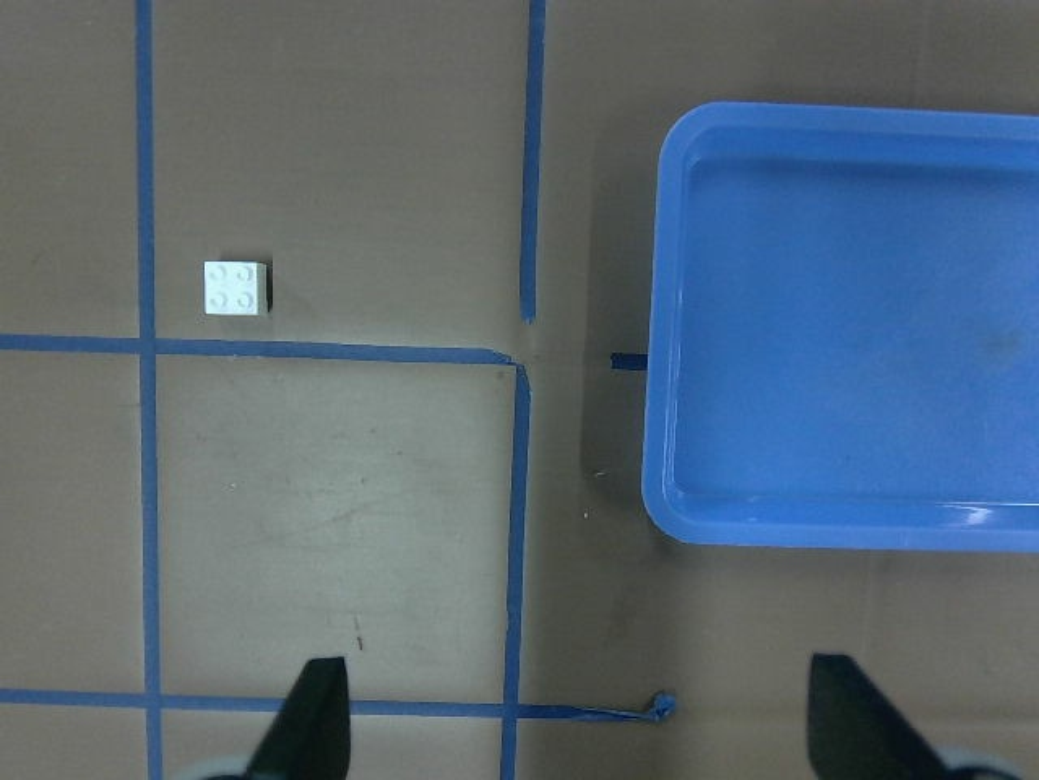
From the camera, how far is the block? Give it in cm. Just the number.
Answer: 46.2
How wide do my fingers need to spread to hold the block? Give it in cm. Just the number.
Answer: 3.6
